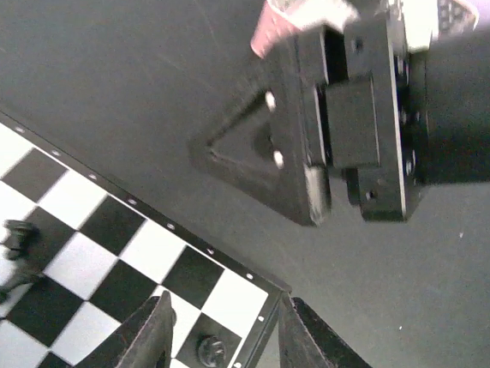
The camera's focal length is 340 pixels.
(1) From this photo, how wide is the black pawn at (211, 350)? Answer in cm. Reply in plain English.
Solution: The black pawn at (211, 350) is approximately 1.8 centimetres in width.
